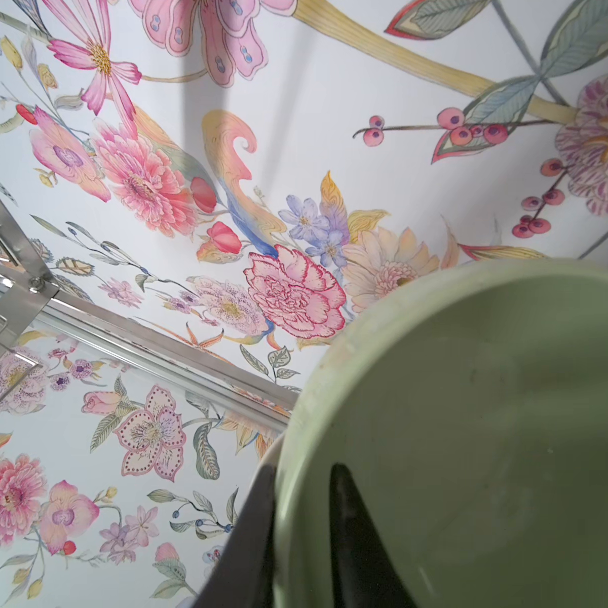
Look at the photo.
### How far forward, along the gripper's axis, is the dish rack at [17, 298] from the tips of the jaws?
0.168 m.

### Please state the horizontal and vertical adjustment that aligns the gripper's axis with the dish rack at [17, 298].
Left 0.212 m; down 0.036 m.

